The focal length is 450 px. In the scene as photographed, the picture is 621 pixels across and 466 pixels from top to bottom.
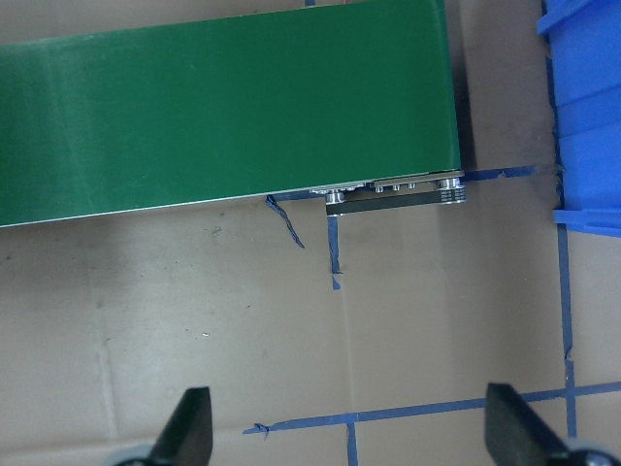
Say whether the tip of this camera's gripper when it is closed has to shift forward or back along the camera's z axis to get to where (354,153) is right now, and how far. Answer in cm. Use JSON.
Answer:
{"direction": "forward", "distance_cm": 22.5}

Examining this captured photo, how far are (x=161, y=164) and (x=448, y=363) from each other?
34.6cm

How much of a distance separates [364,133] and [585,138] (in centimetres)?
20.9

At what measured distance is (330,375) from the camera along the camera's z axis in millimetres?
471

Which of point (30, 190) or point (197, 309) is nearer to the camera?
point (30, 190)

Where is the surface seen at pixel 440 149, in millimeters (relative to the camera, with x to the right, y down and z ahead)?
(109, -72, 386)

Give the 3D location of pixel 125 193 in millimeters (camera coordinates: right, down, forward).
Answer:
(-158, -33, 382)

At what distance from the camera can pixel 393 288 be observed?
0.466m

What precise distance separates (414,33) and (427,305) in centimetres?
26.1

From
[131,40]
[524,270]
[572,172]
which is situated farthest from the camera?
[524,270]

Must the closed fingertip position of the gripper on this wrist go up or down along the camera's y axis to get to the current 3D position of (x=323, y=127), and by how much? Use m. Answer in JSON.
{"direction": "up", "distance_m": 0.147}

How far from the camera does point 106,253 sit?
1.494 ft

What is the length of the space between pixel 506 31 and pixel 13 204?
487 millimetres

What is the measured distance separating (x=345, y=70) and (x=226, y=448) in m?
0.392

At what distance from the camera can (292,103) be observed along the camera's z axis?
0.382 meters

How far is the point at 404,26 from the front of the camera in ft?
1.250

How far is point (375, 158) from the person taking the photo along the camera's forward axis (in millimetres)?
385

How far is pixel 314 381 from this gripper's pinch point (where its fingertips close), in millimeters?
325

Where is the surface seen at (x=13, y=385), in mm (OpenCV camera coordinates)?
(-308, 157, 462)

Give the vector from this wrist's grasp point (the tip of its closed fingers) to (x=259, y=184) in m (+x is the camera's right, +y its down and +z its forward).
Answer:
(-0.057, -0.098, 0.223)

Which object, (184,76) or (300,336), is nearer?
(184,76)

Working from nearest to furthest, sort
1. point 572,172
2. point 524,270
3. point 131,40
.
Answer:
point 131,40
point 572,172
point 524,270

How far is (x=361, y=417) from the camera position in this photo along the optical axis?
0.474m

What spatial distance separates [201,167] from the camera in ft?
1.254

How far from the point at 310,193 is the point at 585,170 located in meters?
0.260

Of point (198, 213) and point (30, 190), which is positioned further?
point (198, 213)

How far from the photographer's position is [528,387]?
0.478 metres
